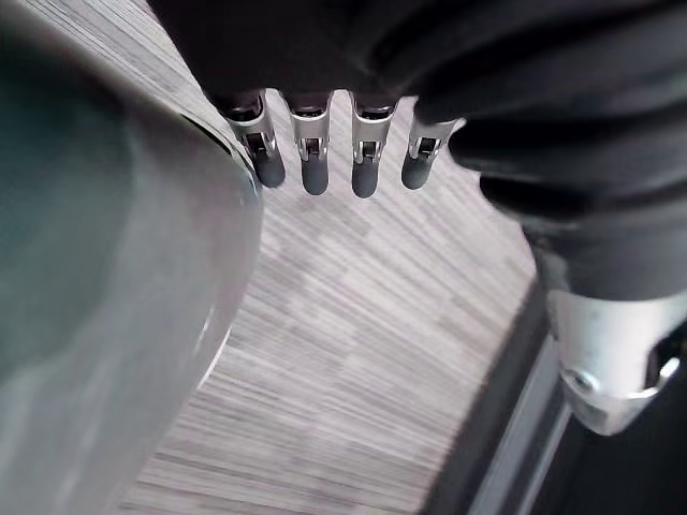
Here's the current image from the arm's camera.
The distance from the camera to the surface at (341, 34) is 64 millimetres.
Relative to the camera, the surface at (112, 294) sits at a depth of 91 millimetres.
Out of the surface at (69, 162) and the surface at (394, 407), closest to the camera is the surface at (69, 162).
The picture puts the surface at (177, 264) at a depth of 118 millimetres.
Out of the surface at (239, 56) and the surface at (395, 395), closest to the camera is the surface at (239, 56).
